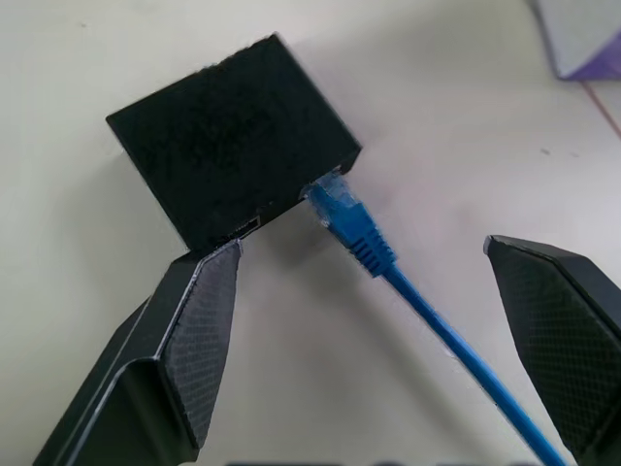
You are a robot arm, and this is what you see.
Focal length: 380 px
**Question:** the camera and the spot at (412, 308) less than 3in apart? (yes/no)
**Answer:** no

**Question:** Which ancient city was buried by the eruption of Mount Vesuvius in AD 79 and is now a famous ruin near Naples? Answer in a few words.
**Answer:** The Roman city of Pompeii

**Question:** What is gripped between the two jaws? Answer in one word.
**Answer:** Nothing

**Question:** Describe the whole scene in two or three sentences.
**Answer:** A black box sits on a pale surface with a blue cable plugged into one side. Two dark gripper fingers reach in from the lower left and the right. Part of a white and purple item shows in the top right corner.

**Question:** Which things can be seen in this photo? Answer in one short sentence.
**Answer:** There is a black box, a blue cable with a plug, two dark gripper fingers, a pale surface, and part of a white and purple item.

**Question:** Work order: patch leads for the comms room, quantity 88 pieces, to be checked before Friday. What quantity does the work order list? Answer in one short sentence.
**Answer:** The work order lists 88 pieces.

